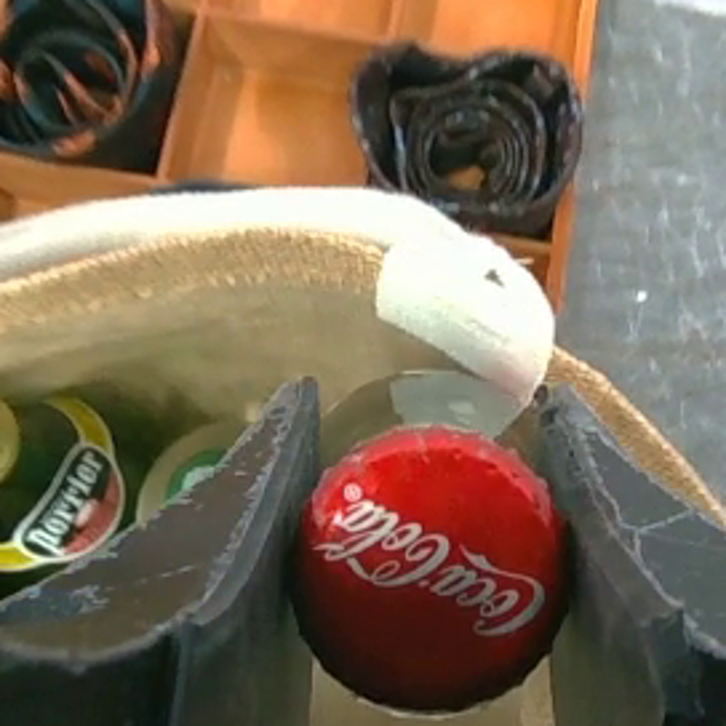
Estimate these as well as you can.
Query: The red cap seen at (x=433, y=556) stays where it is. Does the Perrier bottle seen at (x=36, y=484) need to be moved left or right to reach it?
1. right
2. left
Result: 1. right
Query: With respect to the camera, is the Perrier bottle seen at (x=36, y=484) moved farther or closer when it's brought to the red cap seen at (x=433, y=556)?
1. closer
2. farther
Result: 1. closer
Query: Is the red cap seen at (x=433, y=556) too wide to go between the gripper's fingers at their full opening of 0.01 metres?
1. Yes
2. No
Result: 1. Yes
